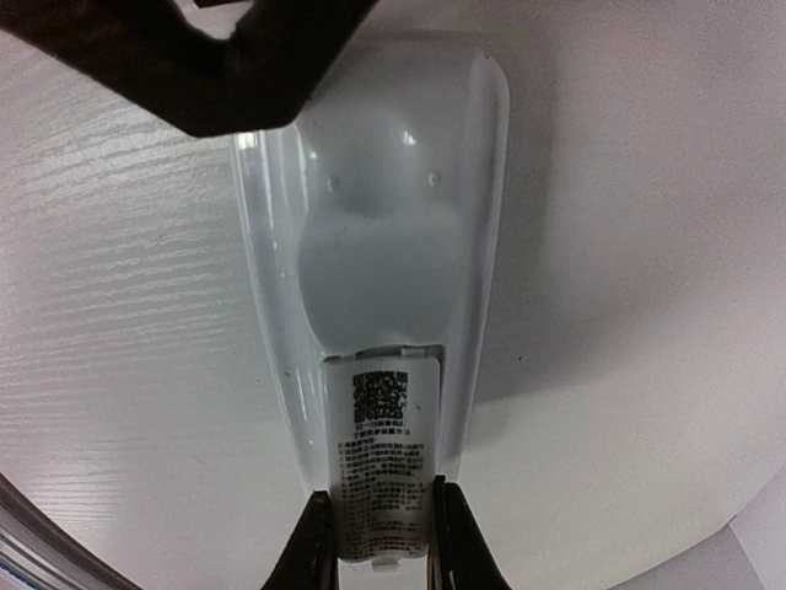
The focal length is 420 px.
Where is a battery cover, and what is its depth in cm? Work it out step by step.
Pixel: (383, 455)
Edge pixels: (328, 462), (435, 456)
Size in pixels = sqrt((435 - 328)**2 + (462 - 456)**2) = 107 px
True size ~ 2.3 cm
Depth = focal length * true size / size in pixels = 420 * 2.3 / 107 = 9.0 cm
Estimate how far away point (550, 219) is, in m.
0.10
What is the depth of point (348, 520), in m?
0.08
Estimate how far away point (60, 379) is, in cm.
9.9
